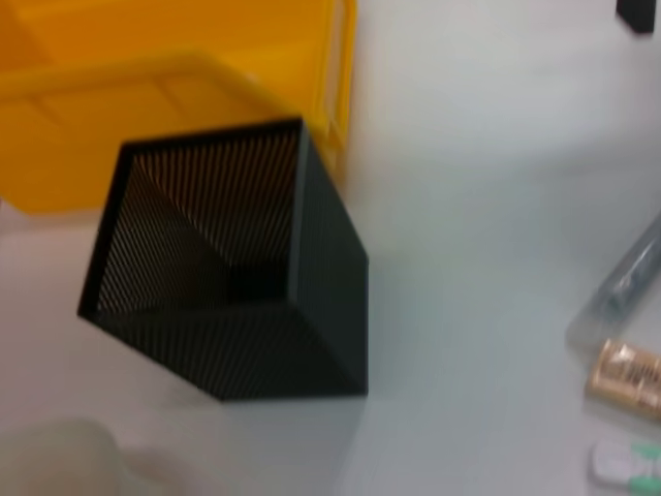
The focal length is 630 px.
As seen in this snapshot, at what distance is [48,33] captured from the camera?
0.396 meters

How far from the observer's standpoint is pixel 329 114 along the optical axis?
28.9 cm

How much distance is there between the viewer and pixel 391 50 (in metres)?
0.376

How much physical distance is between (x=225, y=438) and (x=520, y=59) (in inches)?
9.81

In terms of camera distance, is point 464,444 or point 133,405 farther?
point 133,405

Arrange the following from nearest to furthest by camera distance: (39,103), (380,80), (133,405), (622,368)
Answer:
(622,368)
(39,103)
(133,405)
(380,80)

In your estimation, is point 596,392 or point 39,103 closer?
point 596,392

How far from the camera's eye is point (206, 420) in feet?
0.950

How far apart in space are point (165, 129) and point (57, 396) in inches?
5.77

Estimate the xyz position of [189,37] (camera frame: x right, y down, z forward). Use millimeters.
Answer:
(-83, -131, 391)

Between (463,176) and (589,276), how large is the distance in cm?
7.9

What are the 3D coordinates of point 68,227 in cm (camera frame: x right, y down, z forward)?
(-15.0, -1.3, 37.4)

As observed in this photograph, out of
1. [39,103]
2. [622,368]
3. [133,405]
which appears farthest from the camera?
[133,405]

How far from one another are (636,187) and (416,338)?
0.121 meters

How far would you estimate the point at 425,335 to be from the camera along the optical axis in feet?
0.920

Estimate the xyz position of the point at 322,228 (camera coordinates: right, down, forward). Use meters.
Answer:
(0.000, -0.008, 0.227)

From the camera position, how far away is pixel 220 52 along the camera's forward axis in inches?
15.73

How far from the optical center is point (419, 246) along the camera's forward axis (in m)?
0.304

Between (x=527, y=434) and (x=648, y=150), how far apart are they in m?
0.147

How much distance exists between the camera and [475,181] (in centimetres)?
31.4

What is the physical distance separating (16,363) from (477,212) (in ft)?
0.825

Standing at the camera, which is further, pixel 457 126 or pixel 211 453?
pixel 457 126

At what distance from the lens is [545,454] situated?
9.56 inches
